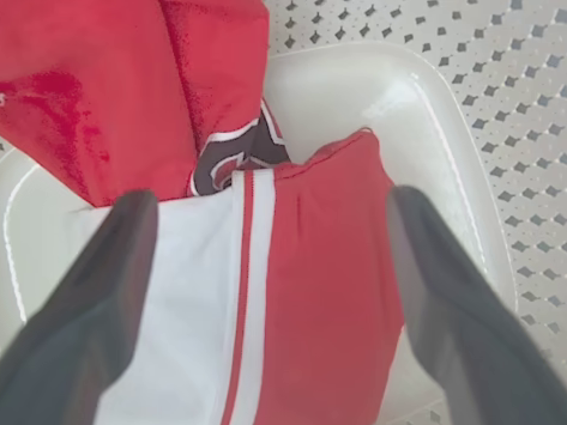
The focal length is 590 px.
Input: Is the basket at (542, 56) in excess of 50 cm from the lens? (Y/N)
Output: N.
Input: Can you tell how far pixel (460, 102) is from the camera, in centimetres? Round it.
Output: 30 cm.
Input: How far from the camera would you say pixel (435, 140) is, in centimetres? Round it.
Output: 31 cm.
Input: Can you tell how far pixel (414, 68) is from the camera, in centimetres? Round it.
Output: 30 cm.
Input: How distant is the basket at (542, 56) from pixel (414, 68), in centimetres? Round it.
Output: 7 cm.
Input: Could you tell me how far apart pixel (488, 49) and pixel (435, 140) really are, in centimetres? Round it.
Output: 6 cm.
Input: camera to pixel (488, 49) distance pls
Answer in centimetres. Round it.
Output: 26 cm.
